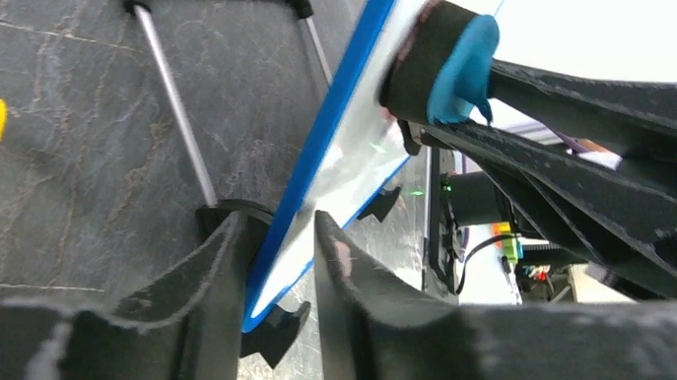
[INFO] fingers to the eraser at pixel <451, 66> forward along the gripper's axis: 1.8 cm
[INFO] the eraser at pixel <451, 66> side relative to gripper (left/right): right
